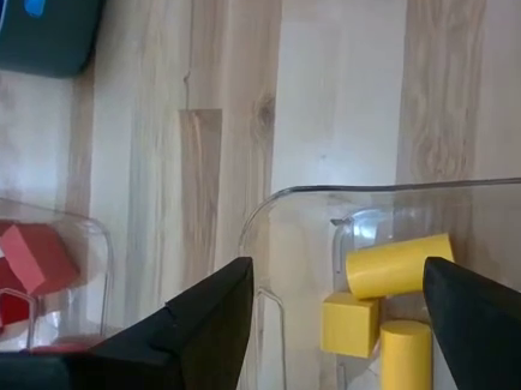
If this photo were flipped top to bottom, would the red block at (x=31, y=245) appear to the right or left of the yellow block at (x=384, y=268)?
(A) left
(B) right
Answer:
(A) left
In a frame centered on the red block at (x=31, y=245) with image x pointing right, is the x coordinate of the yellow cylinder at (x=406, y=335) positive or negative?
(A) negative
(B) positive
Answer:
(B) positive
Because of the yellow cylinder at (x=406, y=335), which side of the frame is the risky lane, right or left?
(A) left
(B) right
Answer:
(B) right
Reading the photo as a north-up map, which of the yellow block at (x=384, y=268) or the yellow cylinder at (x=406, y=335) would you reach first when walking in from its southern edge?
(A) the yellow cylinder
(B) the yellow block
Answer:
(A) the yellow cylinder
